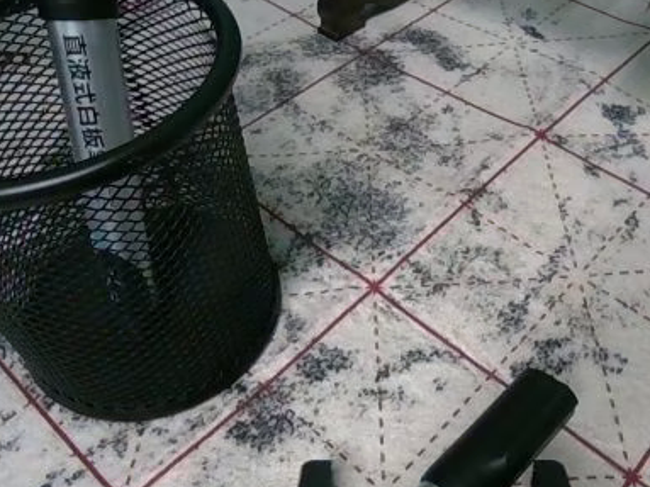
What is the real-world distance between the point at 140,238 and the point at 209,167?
2.3 centimetres

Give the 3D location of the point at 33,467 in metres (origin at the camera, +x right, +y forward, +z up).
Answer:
(-0.083, 0.197, -0.064)

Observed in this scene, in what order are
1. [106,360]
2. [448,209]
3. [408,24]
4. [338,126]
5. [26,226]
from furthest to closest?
[408,24] → [338,126] → [448,209] → [106,360] → [26,226]

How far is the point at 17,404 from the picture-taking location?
211 millimetres

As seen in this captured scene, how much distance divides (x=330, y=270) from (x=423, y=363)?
4.9cm

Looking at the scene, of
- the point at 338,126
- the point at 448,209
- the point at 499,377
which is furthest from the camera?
the point at 338,126

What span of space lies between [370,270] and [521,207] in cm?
6.3

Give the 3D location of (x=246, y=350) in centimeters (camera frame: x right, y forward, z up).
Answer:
(-2.4, 20.9, -3.3)

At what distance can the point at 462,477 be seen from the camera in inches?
6.55

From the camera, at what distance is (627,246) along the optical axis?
0.23m

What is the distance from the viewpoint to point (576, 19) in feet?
1.06

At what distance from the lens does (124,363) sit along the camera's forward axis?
7.22 inches

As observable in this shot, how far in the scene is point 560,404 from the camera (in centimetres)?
17.8

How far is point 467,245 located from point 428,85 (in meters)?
0.09

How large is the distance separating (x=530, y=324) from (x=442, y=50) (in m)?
0.16

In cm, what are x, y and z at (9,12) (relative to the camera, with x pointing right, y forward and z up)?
(-8.4, 19.1, 6.2)

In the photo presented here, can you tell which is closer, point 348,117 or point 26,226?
point 26,226

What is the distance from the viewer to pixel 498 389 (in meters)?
0.20

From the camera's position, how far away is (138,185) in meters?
0.15

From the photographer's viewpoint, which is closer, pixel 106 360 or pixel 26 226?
pixel 26 226

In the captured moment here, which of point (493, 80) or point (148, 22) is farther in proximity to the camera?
point (493, 80)

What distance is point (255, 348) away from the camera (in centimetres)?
21.3

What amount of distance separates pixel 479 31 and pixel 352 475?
8.95 inches
